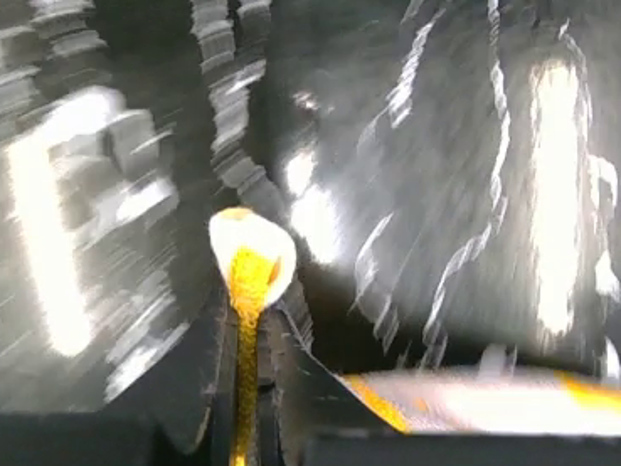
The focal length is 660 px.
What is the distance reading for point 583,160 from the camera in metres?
0.20

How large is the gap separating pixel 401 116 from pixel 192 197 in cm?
6.6

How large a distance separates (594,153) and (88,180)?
0.15 metres

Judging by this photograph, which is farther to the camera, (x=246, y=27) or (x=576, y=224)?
(x=576, y=224)

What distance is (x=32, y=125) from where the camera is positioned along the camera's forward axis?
0.18m

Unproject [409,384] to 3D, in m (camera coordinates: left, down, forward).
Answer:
(-0.031, 0.048, 0.213)

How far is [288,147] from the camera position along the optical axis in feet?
0.63

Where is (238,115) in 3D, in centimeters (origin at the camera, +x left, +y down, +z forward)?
(2.1, -3.4, 18.8)

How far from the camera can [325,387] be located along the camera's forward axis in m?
0.09

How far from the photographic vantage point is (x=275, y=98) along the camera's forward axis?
187mm

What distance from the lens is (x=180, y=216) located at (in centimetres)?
19.4

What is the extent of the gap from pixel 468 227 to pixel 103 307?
0.379 feet

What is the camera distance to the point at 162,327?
0.20 metres

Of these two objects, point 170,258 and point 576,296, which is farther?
point 576,296

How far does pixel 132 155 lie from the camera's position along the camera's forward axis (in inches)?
7.36

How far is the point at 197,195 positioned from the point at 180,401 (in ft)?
0.37

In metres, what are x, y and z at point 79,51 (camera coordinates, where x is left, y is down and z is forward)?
(0.064, -0.050, 0.177)

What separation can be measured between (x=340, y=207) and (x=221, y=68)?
0.05 metres

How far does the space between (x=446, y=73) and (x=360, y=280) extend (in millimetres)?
67

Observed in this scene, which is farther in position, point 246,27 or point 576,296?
point 576,296

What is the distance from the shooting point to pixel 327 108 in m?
0.19
